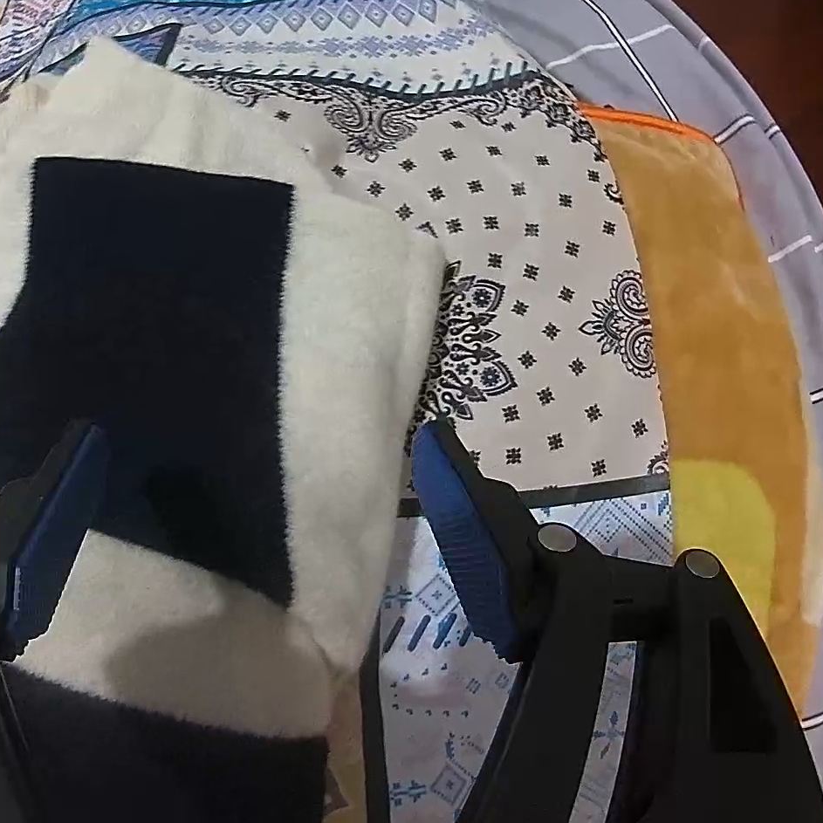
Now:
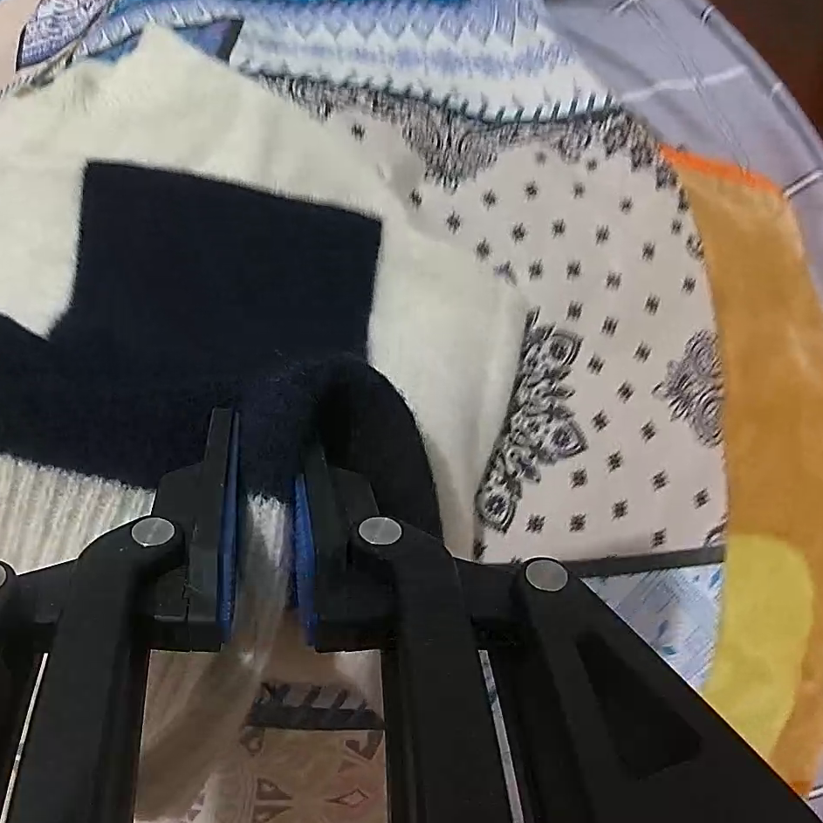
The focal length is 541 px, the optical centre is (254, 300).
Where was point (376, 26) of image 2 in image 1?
[305, 20]
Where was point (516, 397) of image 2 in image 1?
[442, 342]
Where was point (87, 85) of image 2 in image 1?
[39, 95]
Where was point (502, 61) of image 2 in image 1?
[424, 40]
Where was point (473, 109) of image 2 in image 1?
[395, 87]
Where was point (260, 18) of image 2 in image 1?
[197, 23]
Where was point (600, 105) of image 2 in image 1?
[516, 72]
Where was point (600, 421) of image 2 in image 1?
[526, 359]
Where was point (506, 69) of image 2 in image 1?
[428, 47]
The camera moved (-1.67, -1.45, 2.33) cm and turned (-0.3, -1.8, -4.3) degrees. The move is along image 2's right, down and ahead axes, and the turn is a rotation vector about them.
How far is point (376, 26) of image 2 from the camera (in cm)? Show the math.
In image 1: (305, 20)
Lens distortion: too large to triangulate
Depth ≈ 28.5 cm
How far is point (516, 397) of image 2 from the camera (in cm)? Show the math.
In image 1: (442, 342)
Lens distortion: too large to triangulate
Depth ≈ 18.6 cm
